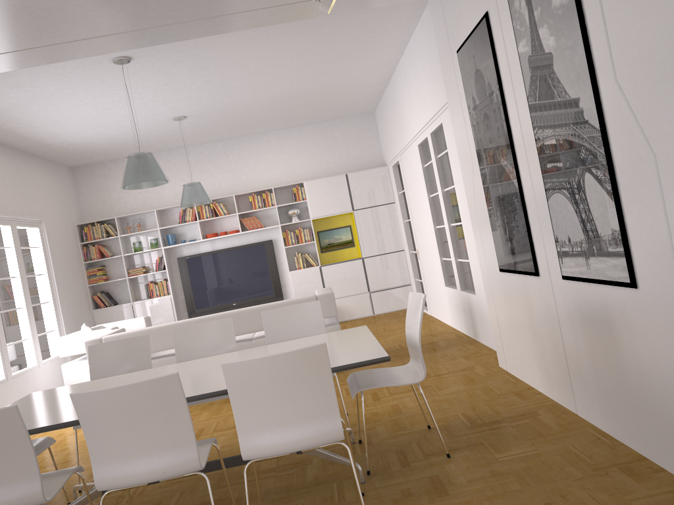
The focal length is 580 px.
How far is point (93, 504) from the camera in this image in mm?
3729

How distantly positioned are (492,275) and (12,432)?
359cm

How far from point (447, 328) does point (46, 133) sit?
5.84 m

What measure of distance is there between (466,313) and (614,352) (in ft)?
11.8

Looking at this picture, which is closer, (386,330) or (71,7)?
(71,7)

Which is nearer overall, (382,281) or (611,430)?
(611,430)

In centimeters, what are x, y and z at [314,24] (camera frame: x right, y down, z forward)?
(-22, -213, 573)

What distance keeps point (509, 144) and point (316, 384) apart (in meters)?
2.17

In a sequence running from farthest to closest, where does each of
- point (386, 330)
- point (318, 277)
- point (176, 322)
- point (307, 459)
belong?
point (318, 277), point (386, 330), point (176, 322), point (307, 459)

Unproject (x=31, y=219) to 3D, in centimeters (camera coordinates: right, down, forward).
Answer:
(-428, -29, 819)

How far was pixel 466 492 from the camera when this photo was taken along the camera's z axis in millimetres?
2909

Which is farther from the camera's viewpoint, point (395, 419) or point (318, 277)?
point (318, 277)

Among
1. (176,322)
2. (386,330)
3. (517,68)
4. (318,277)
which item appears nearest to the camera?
(517,68)

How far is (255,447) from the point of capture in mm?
2626

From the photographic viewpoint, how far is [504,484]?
9.56ft

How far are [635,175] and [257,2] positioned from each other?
10.6 feet

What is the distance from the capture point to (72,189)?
9.91 meters

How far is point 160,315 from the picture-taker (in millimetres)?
9787

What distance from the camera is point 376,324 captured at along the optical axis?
895 centimetres

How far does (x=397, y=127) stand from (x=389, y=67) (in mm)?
1066

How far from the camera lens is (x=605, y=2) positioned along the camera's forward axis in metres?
2.51

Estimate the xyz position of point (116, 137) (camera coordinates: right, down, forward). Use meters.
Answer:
(-3.27, -1.52, 8.66)

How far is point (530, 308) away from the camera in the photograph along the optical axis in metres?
4.12
